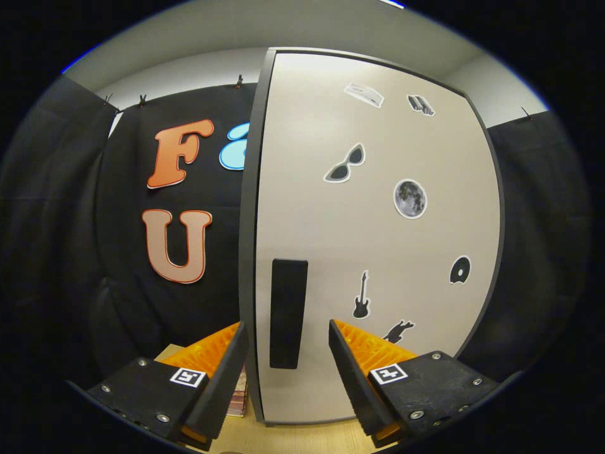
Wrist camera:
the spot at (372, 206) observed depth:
17.8 cm.
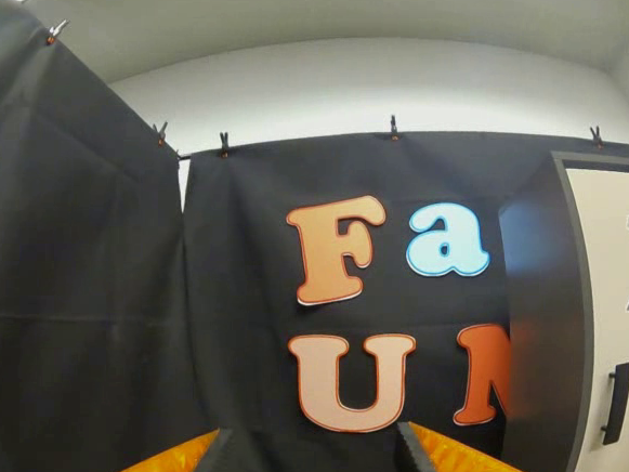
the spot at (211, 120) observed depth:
200.1 cm.
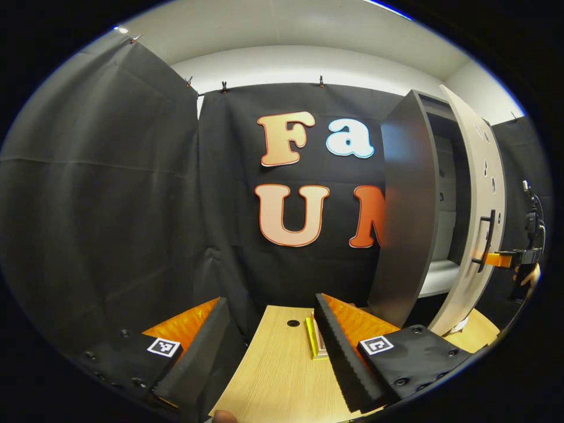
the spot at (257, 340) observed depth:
57.8 cm.
